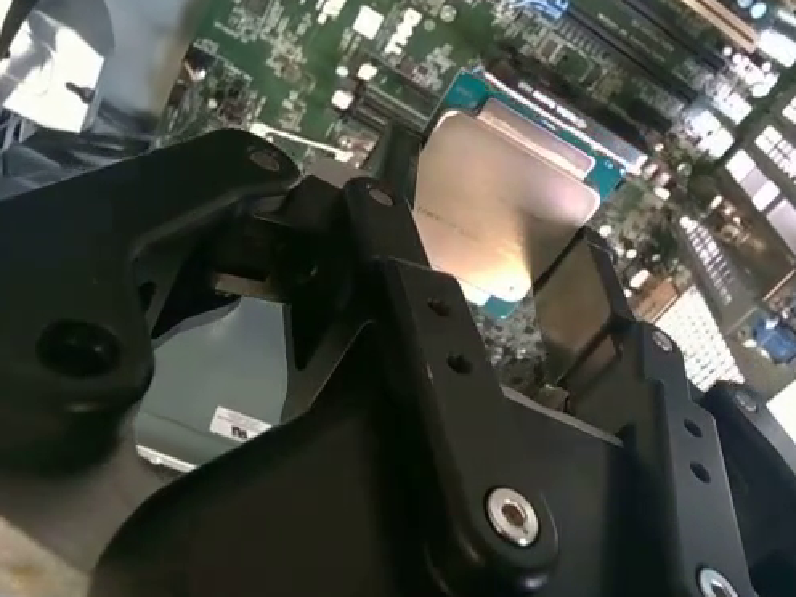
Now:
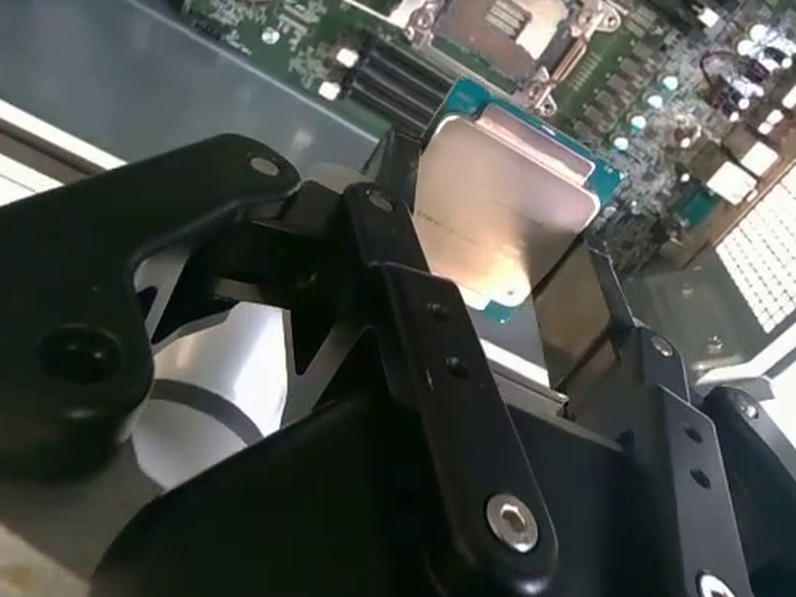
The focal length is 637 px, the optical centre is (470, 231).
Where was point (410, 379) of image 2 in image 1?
on the gripper
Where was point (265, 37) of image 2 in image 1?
hidden
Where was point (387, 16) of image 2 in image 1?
hidden
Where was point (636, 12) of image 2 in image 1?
hidden
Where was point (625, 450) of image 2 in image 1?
on the gripper
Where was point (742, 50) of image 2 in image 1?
hidden
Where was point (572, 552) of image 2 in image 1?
on the gripper
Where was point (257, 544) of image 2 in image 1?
on the gripper
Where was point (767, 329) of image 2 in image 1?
hidden
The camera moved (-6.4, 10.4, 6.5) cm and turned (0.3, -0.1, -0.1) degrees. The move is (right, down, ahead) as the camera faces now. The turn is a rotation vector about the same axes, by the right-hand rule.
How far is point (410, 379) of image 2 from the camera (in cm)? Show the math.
Same point in image 1: it moves with the camera, so can't triangulate
Depth ≈ 7.4 cm
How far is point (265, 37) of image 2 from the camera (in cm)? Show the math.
Same point in image 1: hidden, so can't triangulate
Depth ≈ 33.0 cm
